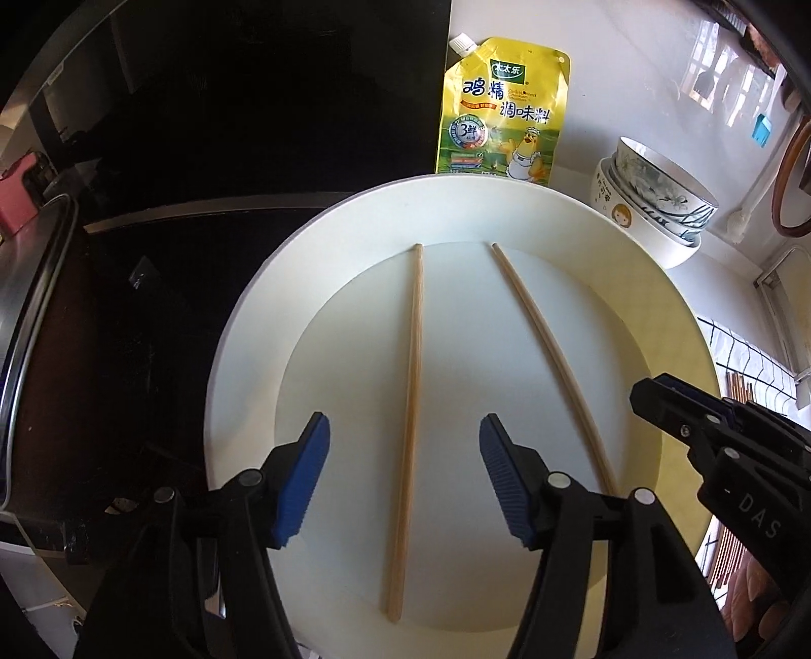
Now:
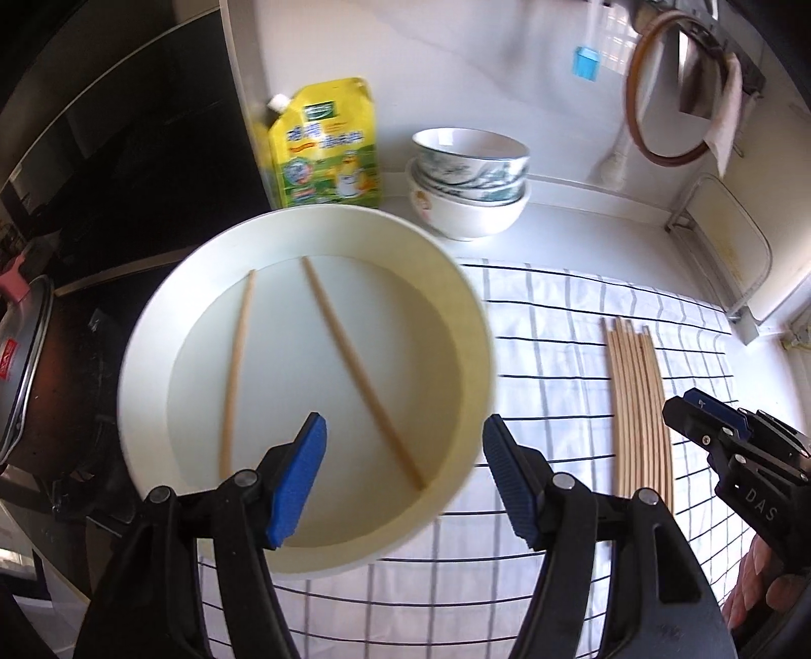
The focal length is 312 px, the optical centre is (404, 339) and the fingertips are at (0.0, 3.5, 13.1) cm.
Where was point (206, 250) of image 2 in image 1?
[367, 201]
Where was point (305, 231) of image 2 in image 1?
[505, 211]
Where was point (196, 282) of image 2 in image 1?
[345, 240]
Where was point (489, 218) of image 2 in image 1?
[677, 255]
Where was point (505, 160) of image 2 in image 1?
[712, 206]
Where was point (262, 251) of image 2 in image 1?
[443, 222]
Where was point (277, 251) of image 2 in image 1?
[461, 226]
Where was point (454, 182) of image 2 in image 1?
[666, 211]
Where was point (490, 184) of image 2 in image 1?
[692, 223]
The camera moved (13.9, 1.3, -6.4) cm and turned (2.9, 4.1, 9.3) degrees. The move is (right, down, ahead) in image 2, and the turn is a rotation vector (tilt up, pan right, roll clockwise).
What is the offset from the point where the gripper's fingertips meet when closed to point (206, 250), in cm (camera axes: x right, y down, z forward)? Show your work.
Same point in image 1: (367, 201)
Lens distortion: too large to triangulate
Depth: about 24.1 cm
Right of the camera: about -18.6 cm
Down from the camera: about -8.3 cm
From the fingertips = (right, down, depth) - fingertips = (-18.6, -8.3, 24.1) - (0.0, 3.5, 13.1) = (-18.6, -11.8, 11.0) cm
Between the fingers? no
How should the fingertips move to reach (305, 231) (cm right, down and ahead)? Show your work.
Same point in image 1: (505, 211)
Lens distortion: too large to triangulate
Depth: about 27.7 cm
Right of the camera: about -9.5 cm
Down from the camera: about -10.4 cm
From the fingertips = (right, down, depth) - fingertips = (-9.5, -10.4, 27.7) - (0.0, 3.5, 13.1) = (-9.5, -13.9, 14.6) cm
Between the fingers? no
